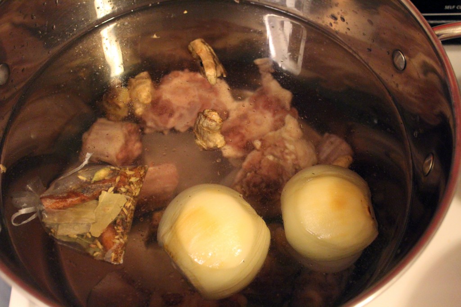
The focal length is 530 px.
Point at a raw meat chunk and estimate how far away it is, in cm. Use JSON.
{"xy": [112, 142], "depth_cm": 47.4}
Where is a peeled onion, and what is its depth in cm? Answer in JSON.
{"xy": [214, 239], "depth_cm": 38.3}
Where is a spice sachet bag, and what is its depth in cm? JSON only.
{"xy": [92, 209], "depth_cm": 42.2}
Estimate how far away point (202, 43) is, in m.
0.519
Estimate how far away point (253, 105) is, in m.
0.500
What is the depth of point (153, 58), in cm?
52.3
